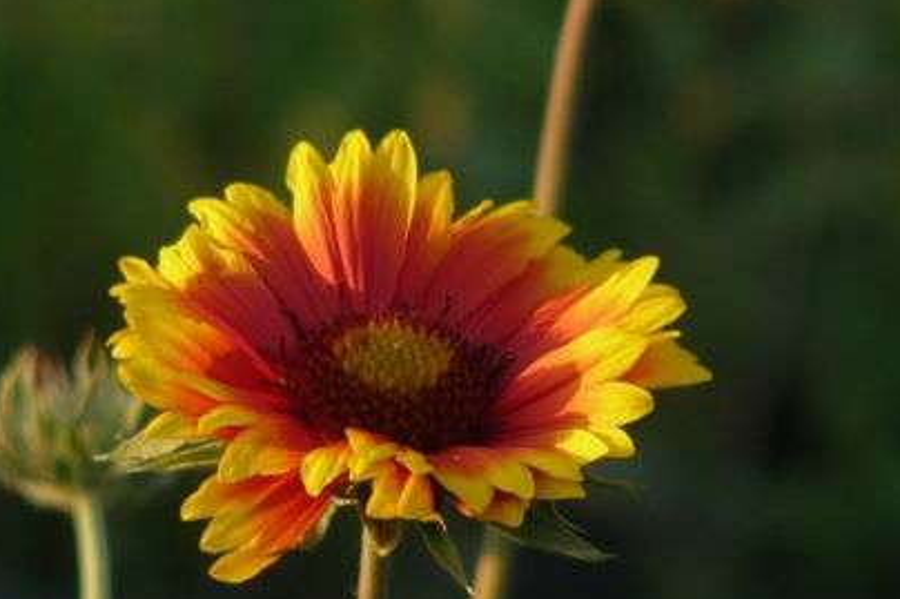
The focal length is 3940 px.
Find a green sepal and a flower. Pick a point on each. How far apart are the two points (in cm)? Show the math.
Green sepal: pixel (163, 455), depth ≈ 46.6 cm
Flower: pixel (386, 350), depth ≈ 48.8 cm
Offset across the image ≈ 2.9 cm
Depth offset = 48.8 − 46.6 = 2.2 cm
Straight-line distance = √(offset across the image² + depth offset²) = √(2.9² + 2.2²) = 3.6 cm
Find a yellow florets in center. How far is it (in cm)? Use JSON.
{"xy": [395, 379], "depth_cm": 48.1}
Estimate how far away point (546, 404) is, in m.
0.480
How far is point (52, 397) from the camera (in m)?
0.539
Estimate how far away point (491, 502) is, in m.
0.448
